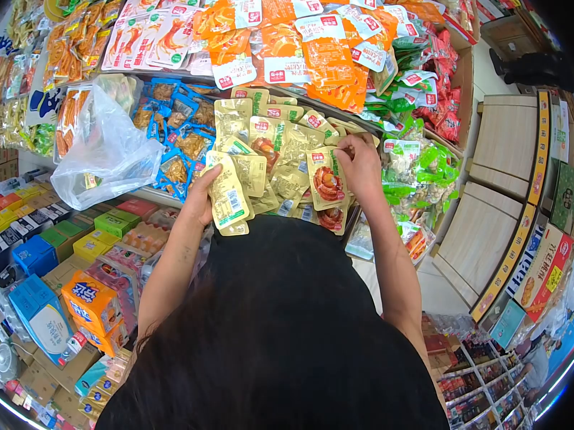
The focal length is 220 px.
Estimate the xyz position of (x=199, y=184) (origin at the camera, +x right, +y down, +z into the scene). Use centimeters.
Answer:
(-15.5, -5.6, 36.8)

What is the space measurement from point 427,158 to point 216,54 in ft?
1.428

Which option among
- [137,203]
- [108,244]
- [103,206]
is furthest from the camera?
[137,203]

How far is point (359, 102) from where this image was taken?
11.59 inches

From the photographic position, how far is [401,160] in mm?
386

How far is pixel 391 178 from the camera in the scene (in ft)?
1.384

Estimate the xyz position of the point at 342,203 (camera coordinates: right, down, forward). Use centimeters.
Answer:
(11.0, -2.3, 42.4)

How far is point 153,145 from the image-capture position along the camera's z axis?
0.290 metres

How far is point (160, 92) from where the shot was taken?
34.8cm

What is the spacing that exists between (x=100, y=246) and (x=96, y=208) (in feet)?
1.518

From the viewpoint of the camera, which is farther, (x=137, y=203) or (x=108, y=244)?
(x=137, y=203)

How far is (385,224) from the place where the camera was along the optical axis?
32.6 centimetres

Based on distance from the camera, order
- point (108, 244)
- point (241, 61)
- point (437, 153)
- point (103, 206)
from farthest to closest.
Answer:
point (103, 206), point (108, 244), point (437, 153), point (241, 61)

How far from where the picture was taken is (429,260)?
143.2cm

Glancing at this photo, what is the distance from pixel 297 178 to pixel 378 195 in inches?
6.21

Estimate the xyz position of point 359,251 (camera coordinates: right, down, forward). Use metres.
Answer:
(0.172, 0.085, 0.497)

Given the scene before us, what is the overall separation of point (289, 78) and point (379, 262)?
1.075 feet

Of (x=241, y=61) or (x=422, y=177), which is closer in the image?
(x=241, y=61)

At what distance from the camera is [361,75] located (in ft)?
0.892

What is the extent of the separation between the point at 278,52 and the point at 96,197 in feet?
1.390

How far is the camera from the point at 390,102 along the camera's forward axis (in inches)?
12.69

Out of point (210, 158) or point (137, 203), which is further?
point (137, 203)

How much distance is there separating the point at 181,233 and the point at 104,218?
3.500 ft
